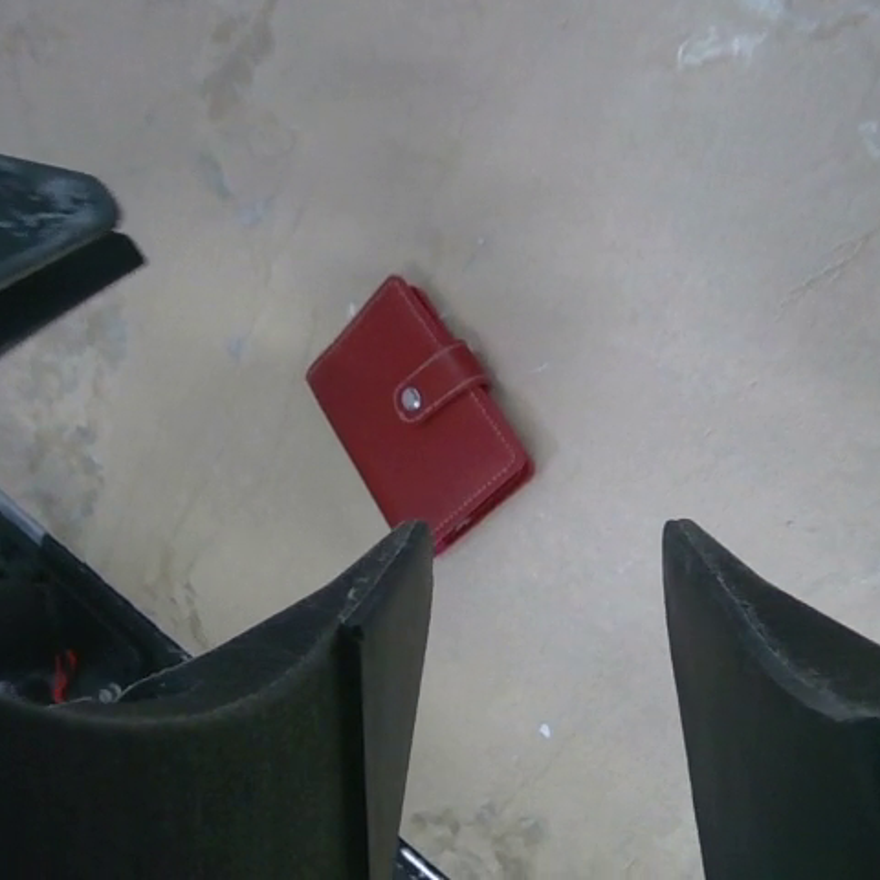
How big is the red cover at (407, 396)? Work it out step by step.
True size ≈ 10.6 cm
Edge pixels: (358, 313), (478, 517)
Size in the image = √((478 − 358)² + (517 − 313)²) = 237 px
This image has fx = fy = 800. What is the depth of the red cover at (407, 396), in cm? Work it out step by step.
Distance = focal length × true size / size in the image = 800 × 10.6 / 237 = 35.8 cm
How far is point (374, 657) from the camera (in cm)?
9.8
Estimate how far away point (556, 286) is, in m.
0.324
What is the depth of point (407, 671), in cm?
11.9
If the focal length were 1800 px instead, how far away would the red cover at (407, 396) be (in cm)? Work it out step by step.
Distance = focal length × true size / size in the image = 1800 × 10.6 / 237 = 80.5 cm
